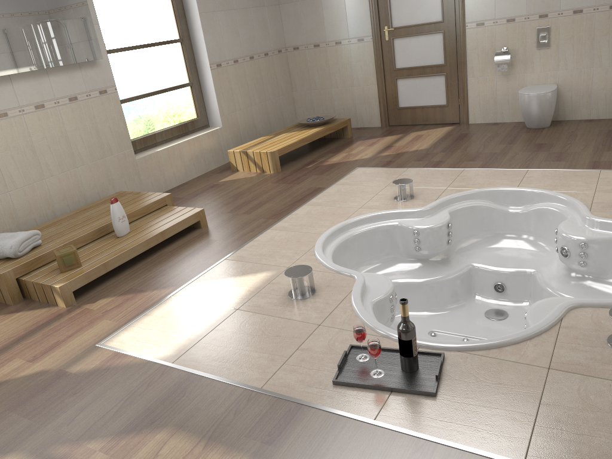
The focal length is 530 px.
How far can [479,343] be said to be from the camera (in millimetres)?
2162

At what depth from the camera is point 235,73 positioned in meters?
5.98

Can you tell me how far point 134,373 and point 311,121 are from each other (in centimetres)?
425

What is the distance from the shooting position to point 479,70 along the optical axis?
570 cm

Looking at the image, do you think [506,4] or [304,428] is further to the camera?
[506,4]

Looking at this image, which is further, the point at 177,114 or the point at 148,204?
the point at 177,114

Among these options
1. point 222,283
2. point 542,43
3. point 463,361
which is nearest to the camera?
point 463,361

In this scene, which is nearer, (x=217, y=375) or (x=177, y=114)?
(x=217, y=375)

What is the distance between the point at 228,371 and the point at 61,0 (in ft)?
11.0

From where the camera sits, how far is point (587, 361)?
1998 mm

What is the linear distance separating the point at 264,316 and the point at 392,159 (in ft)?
9.30

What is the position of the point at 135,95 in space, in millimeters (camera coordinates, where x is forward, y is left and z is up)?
(5064, 1625, 1276)

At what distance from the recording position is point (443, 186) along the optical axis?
4.11 metres

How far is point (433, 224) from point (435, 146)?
1913 millimetres

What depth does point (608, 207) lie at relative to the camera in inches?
129

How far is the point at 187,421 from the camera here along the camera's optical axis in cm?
202

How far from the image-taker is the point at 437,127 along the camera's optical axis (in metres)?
6.06

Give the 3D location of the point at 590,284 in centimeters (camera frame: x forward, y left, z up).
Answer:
(316, -170, -33)

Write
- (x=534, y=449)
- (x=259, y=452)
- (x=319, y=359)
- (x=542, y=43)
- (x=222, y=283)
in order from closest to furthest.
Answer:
1. (x=534, y=449)
2. (x=259, y=452)
3. (x=319, y=359)
4. (x=222, y=283)
5. (x=542, y=43)

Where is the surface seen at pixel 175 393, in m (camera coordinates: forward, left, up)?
(2.19, 0.54, -0.68)

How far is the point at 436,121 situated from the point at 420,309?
10.4 feet

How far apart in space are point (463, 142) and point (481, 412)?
3.84 m

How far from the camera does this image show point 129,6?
194 inches
